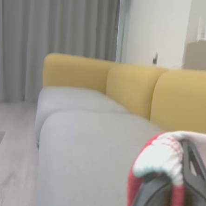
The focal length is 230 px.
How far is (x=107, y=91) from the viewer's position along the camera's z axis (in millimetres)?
2586

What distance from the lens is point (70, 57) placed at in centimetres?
274.0

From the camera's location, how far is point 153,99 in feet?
4.793

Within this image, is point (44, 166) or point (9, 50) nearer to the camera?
point (44, 166)

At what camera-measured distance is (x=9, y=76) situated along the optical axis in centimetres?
339.7

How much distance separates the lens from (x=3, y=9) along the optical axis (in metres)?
3.284

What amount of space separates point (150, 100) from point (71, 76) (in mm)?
1335

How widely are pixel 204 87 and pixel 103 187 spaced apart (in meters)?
0.684

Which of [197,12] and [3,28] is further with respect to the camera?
[3,28]

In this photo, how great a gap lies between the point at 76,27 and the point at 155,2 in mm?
1432

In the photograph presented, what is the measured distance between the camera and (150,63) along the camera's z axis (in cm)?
234.9

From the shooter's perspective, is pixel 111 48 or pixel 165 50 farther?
pixel 111 48

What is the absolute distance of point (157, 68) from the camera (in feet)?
5.291

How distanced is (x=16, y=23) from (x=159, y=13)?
6.303ft

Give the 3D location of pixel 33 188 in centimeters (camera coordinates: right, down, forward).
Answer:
(-33.1, 41.8, 120.6)

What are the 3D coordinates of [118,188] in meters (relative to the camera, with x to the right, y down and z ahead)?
(0.030, 0.193, 0.514)

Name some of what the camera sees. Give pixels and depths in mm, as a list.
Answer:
- grey sofa seat (86,170): 613 mm

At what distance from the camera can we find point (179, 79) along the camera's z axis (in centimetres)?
121.3
